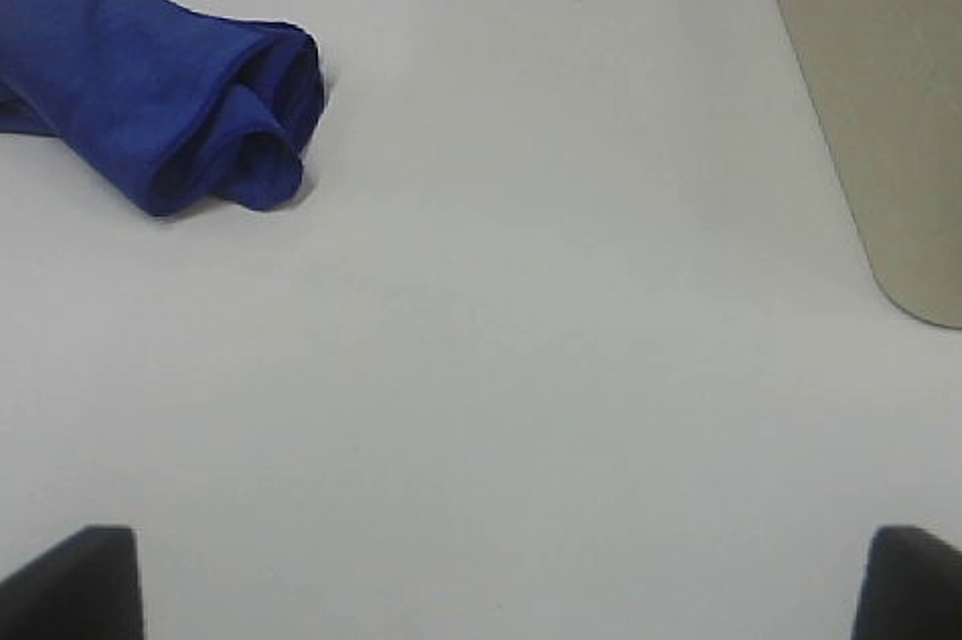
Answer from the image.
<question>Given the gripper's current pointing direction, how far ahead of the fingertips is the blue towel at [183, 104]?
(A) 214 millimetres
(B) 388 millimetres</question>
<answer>B</answer>
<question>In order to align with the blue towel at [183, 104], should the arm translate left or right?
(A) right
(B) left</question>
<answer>B</answer>
